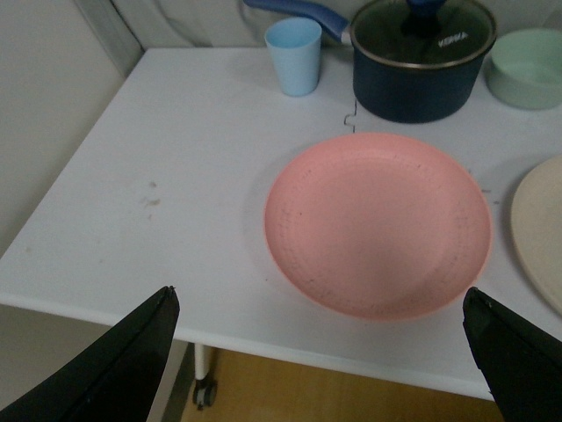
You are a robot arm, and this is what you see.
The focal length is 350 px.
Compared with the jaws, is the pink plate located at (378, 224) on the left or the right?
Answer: right
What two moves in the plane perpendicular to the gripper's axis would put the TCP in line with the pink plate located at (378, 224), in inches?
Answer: 3.9 inches right / 5.2 inches down
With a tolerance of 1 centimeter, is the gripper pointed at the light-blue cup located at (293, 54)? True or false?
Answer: false
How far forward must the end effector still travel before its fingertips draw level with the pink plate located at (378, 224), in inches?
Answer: 9.9 inches
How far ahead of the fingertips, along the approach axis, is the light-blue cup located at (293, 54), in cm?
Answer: 42.7 centimeters
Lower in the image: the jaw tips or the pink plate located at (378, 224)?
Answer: the jaw tips
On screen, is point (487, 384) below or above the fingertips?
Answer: below
